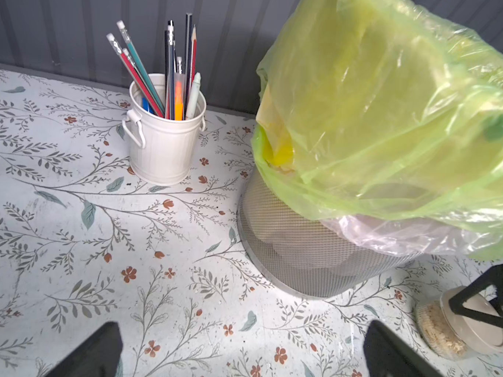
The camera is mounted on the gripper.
The yellow-green bag @ (374,135) lies to the gripper's right.
On the wrist cam picture, the yellow-green bag @ (374,135) is away from where the fingers aim, vertically, by 5 cm up.
The forward distance from the fingertips along the gripper's pointing direction to the yellow-green bag @ (374,135) is 8 cm.
